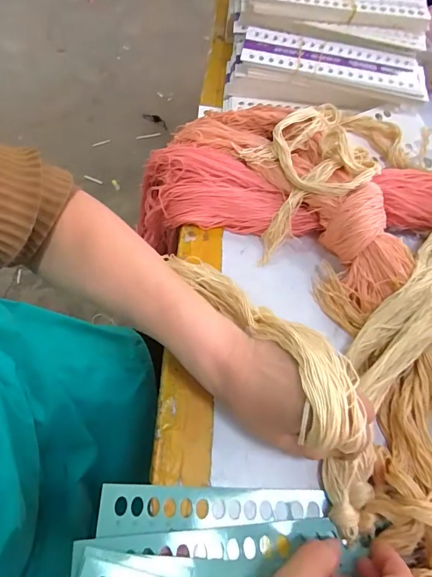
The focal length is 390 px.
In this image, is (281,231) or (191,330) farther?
(281,231)

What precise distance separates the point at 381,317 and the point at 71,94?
5.108 feet

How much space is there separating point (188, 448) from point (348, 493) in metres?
0.133

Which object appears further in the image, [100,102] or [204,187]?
[100,102]

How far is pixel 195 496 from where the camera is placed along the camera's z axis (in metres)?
0.335

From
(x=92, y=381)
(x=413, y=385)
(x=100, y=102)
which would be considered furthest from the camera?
(x=100, y=102)

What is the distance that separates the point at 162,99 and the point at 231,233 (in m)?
1.322

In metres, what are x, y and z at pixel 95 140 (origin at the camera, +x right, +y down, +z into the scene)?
(-0.471, -0.577, 1.436)

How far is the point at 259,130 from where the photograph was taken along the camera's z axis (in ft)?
1.582

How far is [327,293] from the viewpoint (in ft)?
1.371

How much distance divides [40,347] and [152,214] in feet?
0.695

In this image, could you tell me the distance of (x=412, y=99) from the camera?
19.98 inches

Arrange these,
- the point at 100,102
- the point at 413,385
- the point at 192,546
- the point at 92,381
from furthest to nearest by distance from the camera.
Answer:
the point at 100,102, the point at 92,381, the point at 413,385, the point at 192,546

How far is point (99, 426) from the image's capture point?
1.588ft

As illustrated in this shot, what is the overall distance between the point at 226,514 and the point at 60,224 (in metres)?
0.267

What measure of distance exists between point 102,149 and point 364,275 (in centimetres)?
132.2

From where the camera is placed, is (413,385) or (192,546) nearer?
(192,546)

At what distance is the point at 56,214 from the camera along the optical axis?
29.8 centimetres

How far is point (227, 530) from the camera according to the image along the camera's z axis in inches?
12.77

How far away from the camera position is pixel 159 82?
1.531 m

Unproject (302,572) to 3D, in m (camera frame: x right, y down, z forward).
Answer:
(0.056, 0.186, 0.280)

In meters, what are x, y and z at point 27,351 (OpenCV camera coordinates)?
(-0.225, 0.074, 0.459)

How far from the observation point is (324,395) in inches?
11.19
